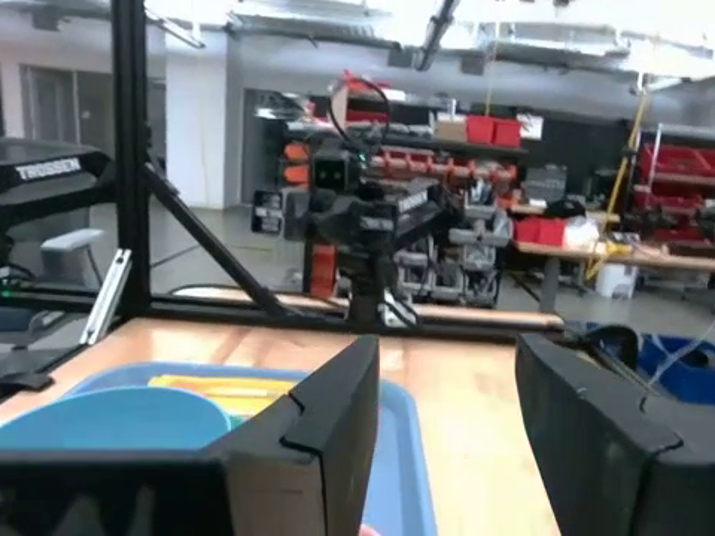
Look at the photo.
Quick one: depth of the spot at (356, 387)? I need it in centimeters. 7.7
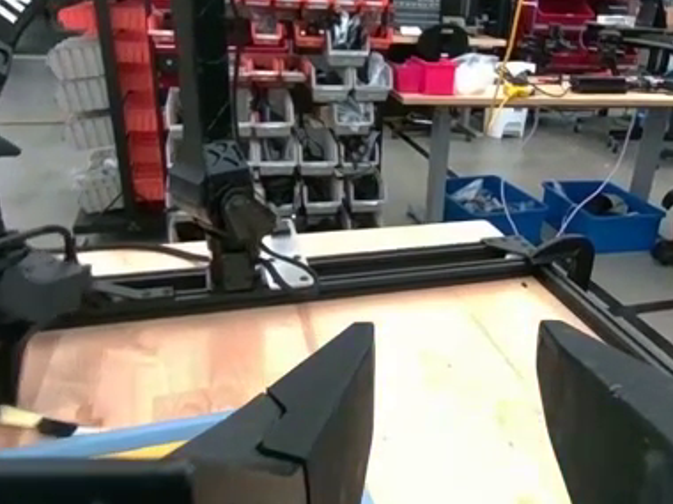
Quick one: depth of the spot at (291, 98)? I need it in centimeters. 219.0
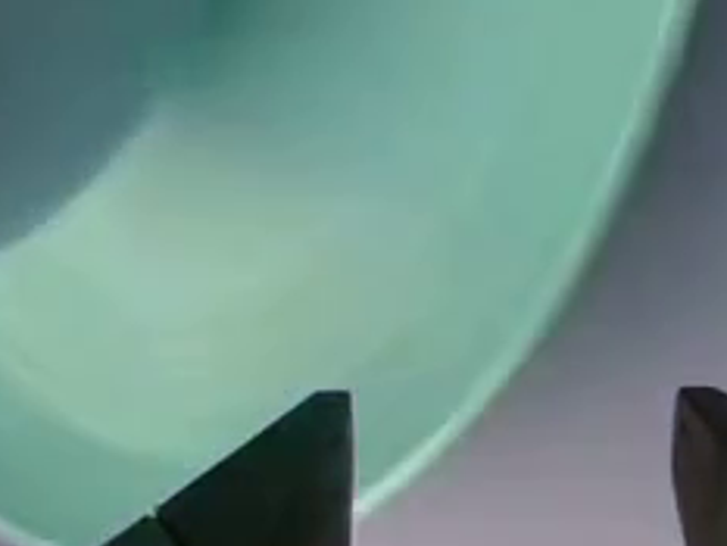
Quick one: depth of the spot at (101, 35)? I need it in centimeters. 12.6
